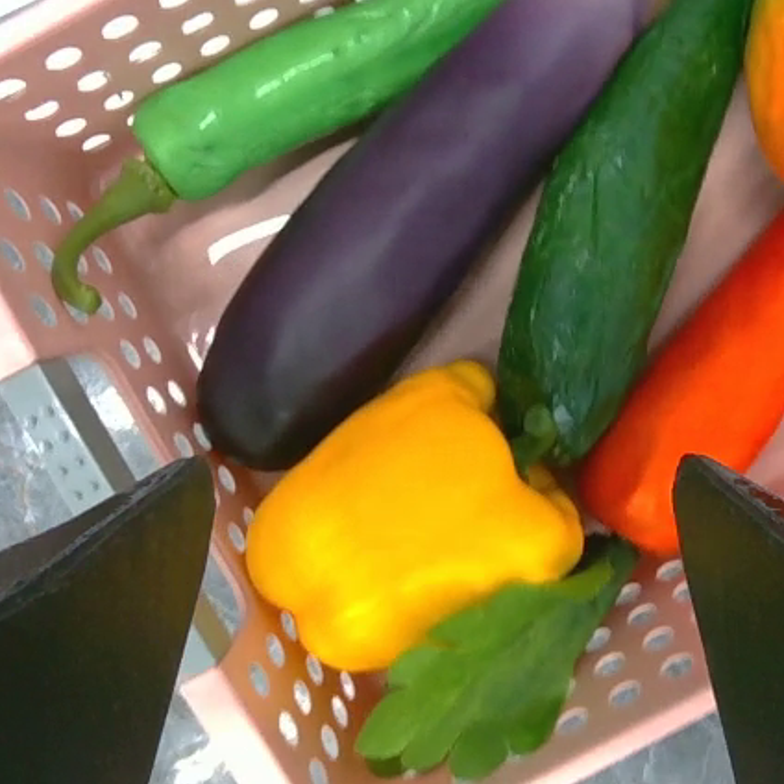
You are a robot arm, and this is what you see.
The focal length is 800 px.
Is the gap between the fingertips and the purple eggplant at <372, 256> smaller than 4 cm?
no
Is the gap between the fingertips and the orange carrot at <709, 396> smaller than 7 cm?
no
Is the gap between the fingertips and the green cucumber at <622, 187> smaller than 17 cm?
yes
